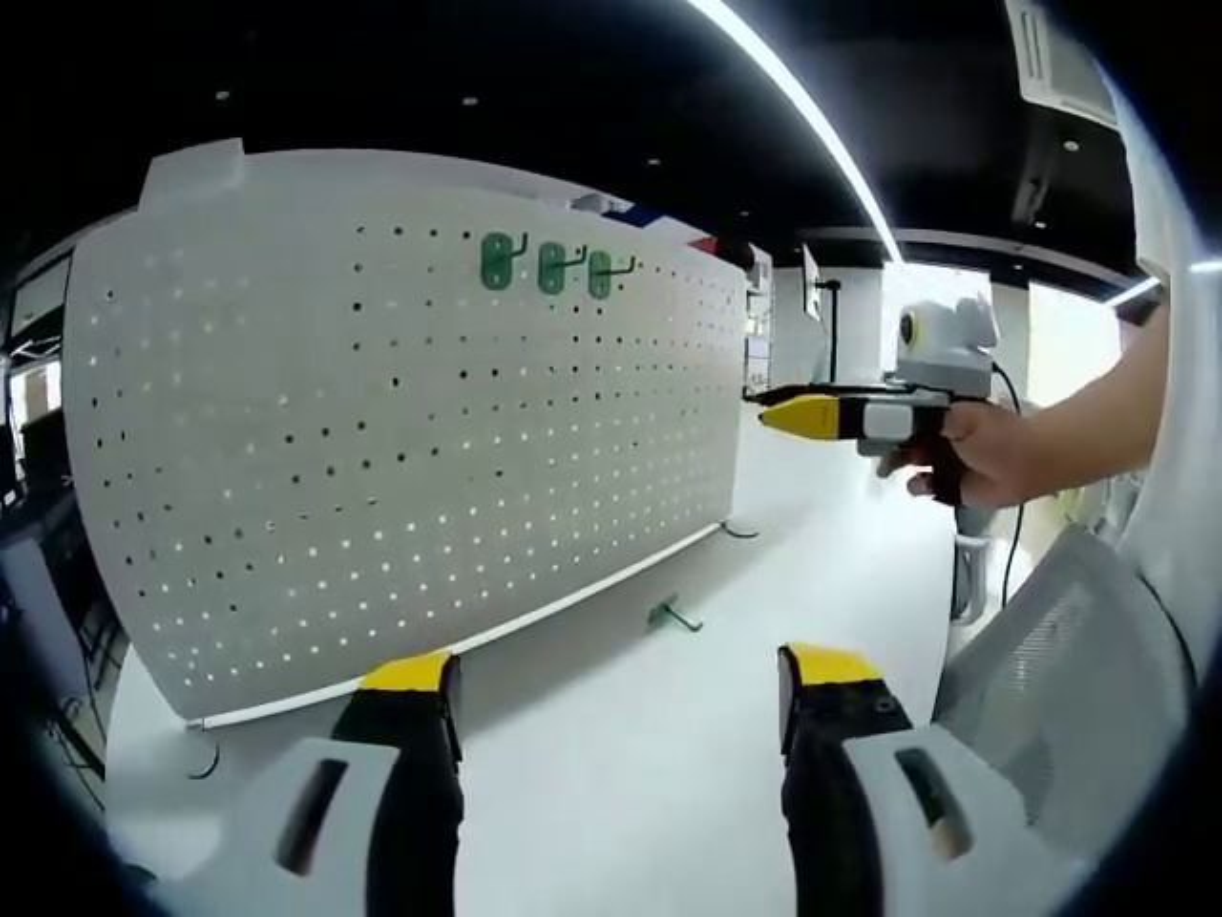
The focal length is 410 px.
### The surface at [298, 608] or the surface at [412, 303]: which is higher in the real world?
surface at [412, 303]

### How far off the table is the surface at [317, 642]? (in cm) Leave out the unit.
5.8

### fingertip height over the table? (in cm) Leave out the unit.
16.6

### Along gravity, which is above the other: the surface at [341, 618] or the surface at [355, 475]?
surface at [355, 475]

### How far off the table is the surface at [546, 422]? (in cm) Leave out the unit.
18.8

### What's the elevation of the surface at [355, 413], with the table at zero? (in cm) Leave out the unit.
21.6

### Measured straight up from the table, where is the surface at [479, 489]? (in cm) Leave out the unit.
14.4

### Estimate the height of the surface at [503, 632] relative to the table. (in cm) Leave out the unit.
0.0

